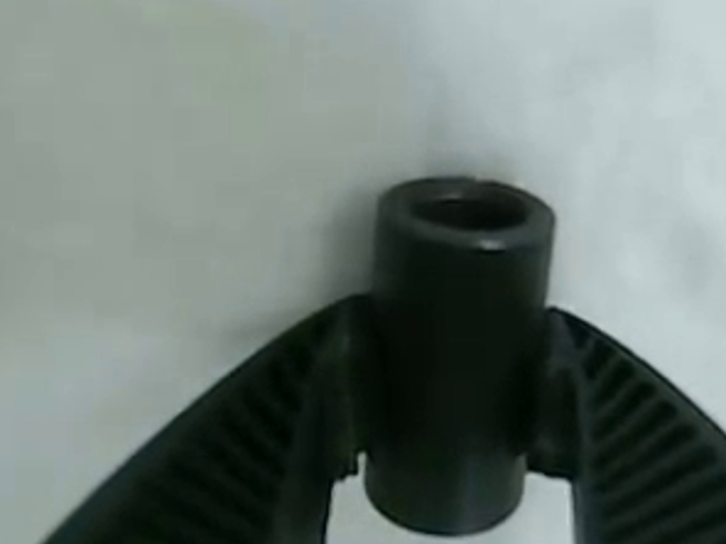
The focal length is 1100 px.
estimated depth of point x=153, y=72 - 14 centimeters
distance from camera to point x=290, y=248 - 15 centimeters
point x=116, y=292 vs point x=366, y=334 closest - point x=366, y=334
